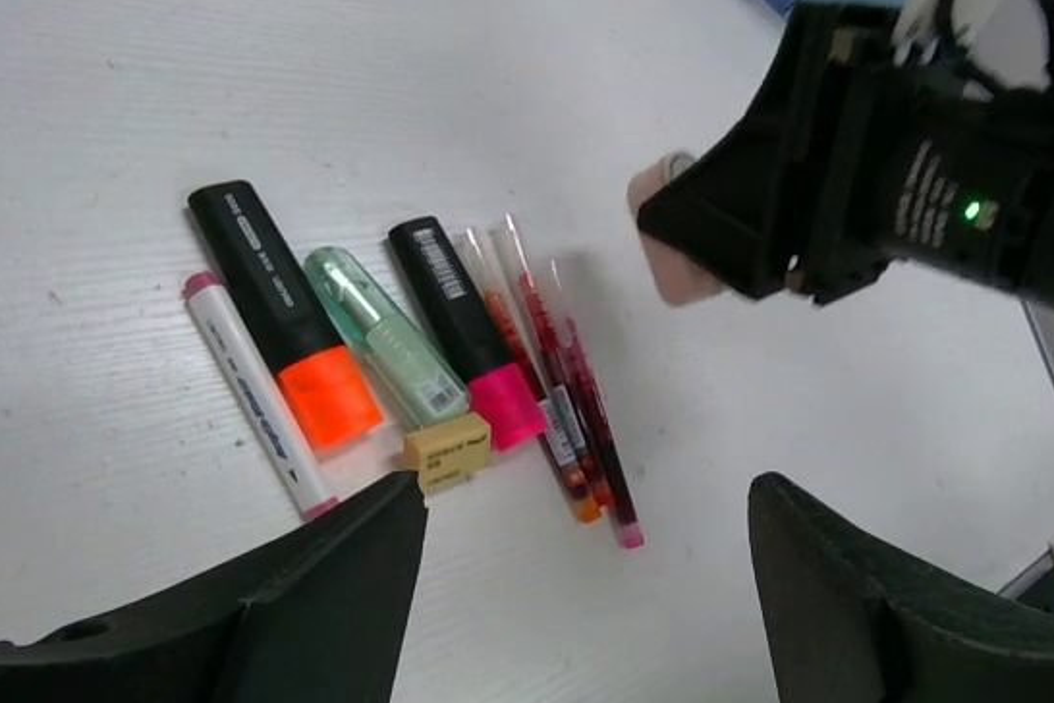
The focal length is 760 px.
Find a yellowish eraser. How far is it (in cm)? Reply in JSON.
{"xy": [450, 450], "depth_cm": 29.0}
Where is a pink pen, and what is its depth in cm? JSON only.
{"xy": [551, 288], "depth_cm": 36.2}
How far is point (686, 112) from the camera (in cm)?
45.7
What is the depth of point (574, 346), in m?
0.35
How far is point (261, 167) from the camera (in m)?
0.29
